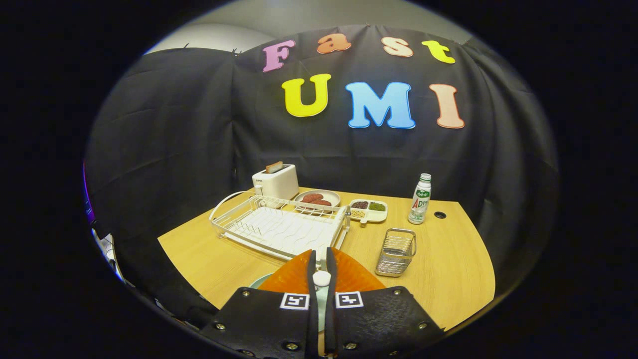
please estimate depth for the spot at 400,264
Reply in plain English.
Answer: The range from the camera to the spot at 400,264 is 28.8cm.
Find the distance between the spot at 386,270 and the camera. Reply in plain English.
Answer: Measured from the camera, the spot at 386,270 is 30.4cm away.
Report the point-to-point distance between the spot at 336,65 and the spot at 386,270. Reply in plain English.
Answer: Straight-line distance, the spot at 336,65 to the spot at 386,270: 104.9cm.
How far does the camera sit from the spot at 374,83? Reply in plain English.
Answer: Relative to the camera, the spot at 374,83 sits at a depth of 65.2cm.
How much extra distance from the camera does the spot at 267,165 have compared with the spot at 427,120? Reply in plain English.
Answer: From the camera, the spot at 267,165 is more distant than the spot at 427,120 by 37.7cm.
